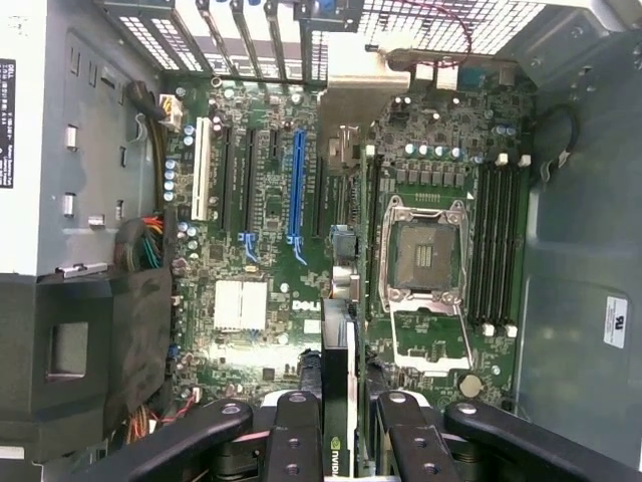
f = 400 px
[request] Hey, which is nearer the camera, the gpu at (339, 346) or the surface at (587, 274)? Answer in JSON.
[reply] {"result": "gpu at (339, 346)"}
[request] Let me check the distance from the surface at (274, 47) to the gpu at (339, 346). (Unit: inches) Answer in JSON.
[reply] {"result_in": 9.0}
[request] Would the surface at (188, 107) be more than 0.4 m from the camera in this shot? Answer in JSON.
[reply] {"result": false}
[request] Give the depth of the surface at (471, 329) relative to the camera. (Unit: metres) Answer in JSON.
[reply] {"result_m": 0.351}
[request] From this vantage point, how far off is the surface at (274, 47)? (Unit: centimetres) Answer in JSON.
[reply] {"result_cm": 27.7}
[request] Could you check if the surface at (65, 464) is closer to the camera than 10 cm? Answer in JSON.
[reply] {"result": false}
